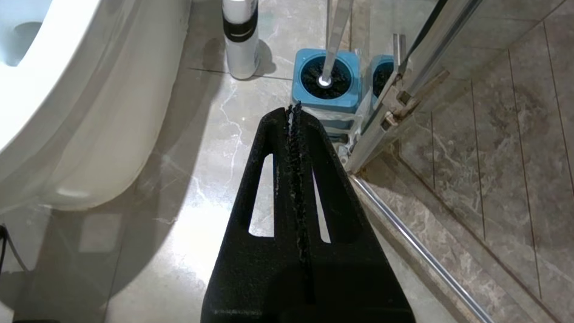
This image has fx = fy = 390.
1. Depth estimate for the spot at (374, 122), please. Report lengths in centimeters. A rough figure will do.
Somewhere near 52 centimeters.
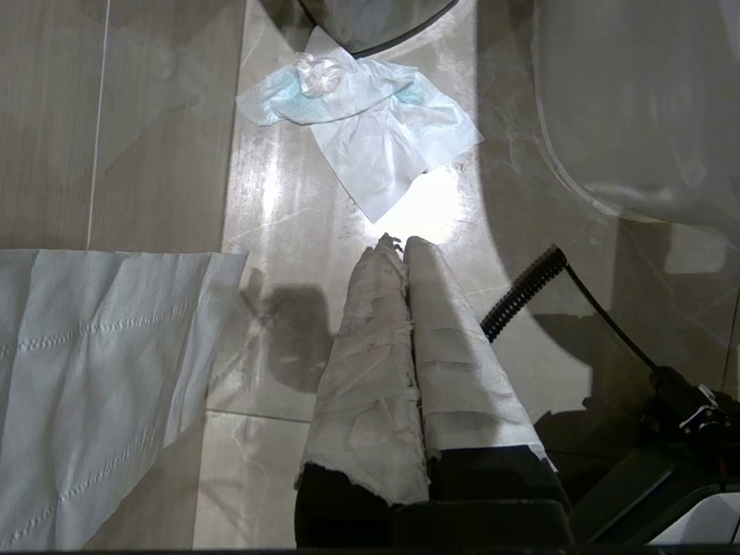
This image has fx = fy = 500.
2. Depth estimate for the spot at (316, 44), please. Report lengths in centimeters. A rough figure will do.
Somewhere near 56 centimeters.
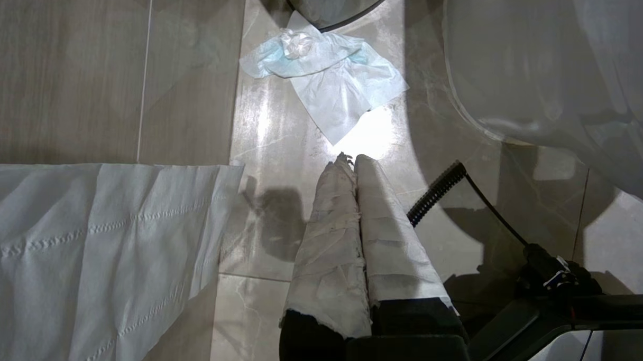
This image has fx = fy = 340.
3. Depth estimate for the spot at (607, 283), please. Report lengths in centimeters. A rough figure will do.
Somewhere near 58 centimeters.
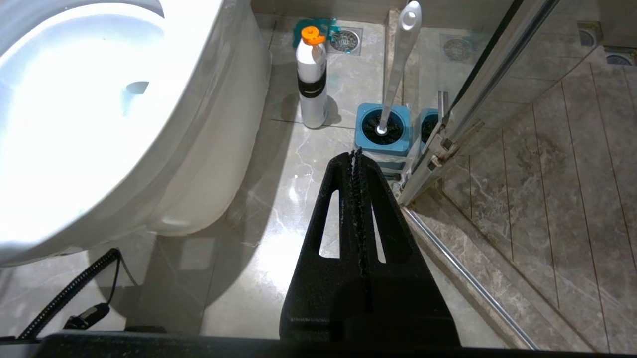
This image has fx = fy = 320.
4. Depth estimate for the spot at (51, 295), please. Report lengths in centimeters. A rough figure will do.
Somewhere near 67 centimeters.
